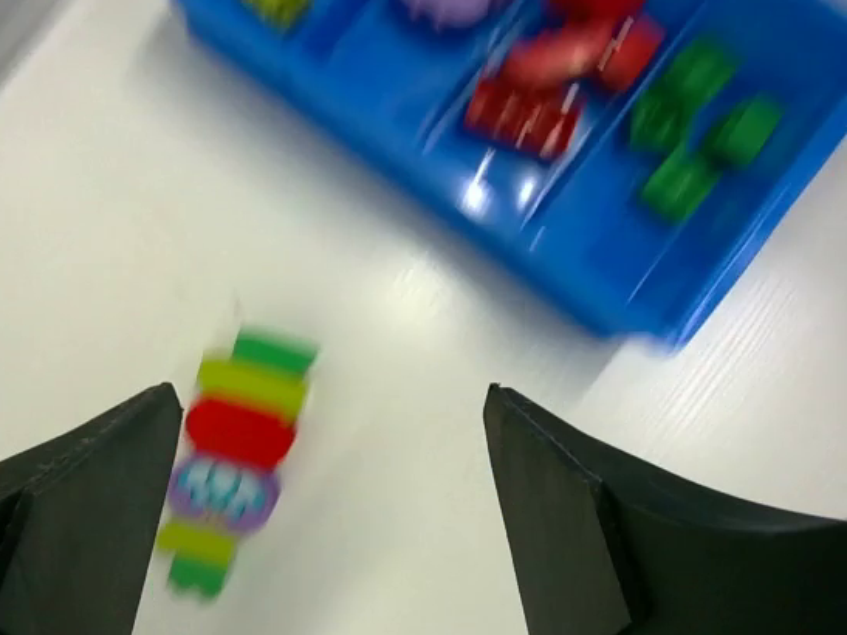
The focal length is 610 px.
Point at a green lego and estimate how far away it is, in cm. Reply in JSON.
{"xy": [742, 135], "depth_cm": 34.6}
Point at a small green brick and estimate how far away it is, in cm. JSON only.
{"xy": [683, 181], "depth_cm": 35.7}
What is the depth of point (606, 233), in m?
0.38
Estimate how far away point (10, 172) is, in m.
0.39
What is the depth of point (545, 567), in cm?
10.6
